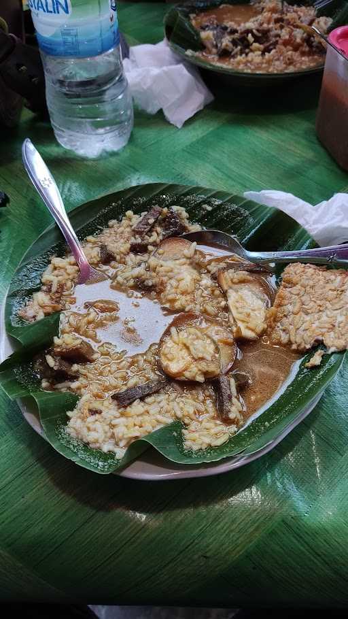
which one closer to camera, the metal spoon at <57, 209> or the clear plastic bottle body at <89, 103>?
The metal spoon
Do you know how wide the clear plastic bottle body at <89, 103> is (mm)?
70 mm
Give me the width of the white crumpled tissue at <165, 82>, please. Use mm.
55 mm
